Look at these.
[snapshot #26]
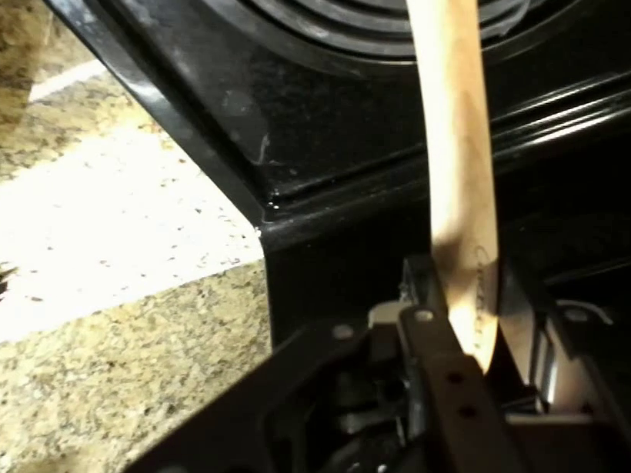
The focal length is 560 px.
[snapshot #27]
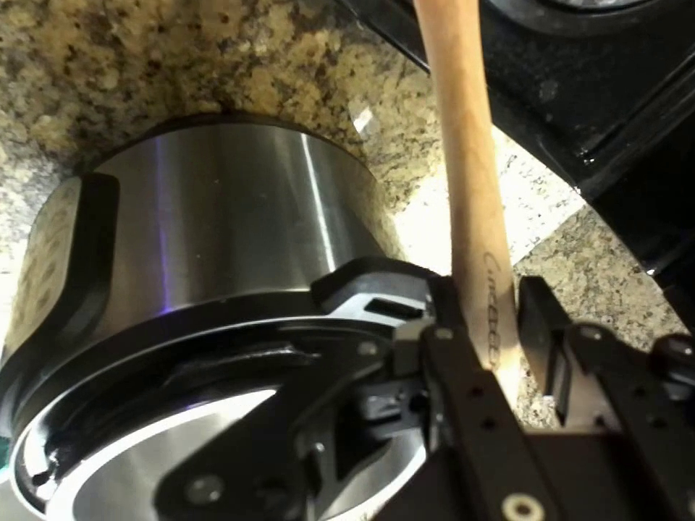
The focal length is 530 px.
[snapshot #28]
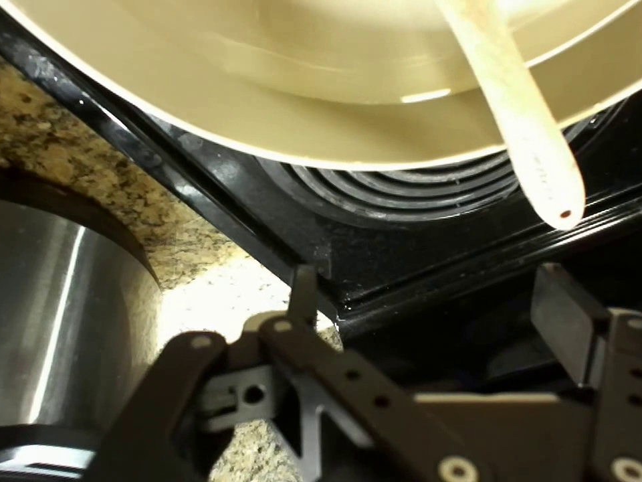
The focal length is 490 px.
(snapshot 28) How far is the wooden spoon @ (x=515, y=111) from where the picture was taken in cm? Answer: about 17.3 cm
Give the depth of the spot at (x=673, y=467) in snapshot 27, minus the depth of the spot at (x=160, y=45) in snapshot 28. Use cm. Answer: -10.5 cm
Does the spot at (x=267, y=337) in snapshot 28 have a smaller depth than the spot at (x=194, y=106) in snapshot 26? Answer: yes
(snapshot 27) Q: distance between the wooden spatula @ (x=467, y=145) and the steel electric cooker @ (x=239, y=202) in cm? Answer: about 14.9 cm
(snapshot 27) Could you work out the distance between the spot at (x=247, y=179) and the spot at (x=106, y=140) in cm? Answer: about 12.8 cm
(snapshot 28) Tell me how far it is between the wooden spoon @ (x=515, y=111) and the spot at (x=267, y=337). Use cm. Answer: about 12.2 cm
